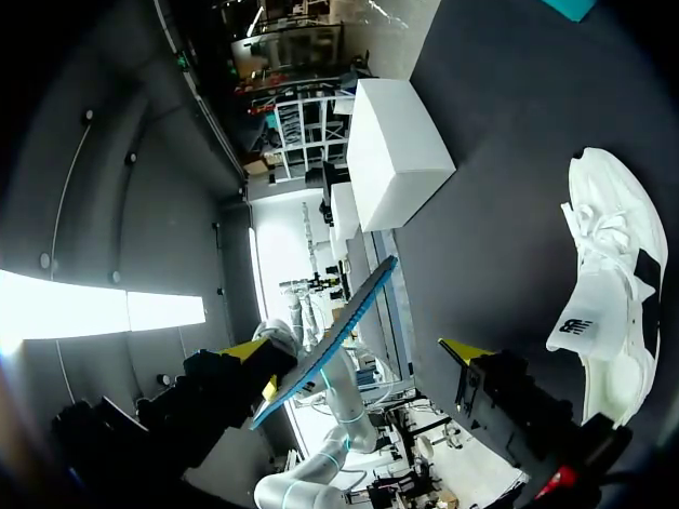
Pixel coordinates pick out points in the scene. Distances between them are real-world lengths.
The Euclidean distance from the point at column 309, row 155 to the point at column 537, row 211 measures 4.79 metres.
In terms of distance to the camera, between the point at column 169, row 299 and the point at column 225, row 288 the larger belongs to the point at column 225, row 288.
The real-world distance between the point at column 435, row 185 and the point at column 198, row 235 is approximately 4.43 metres.
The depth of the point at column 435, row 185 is 0.46 metres.
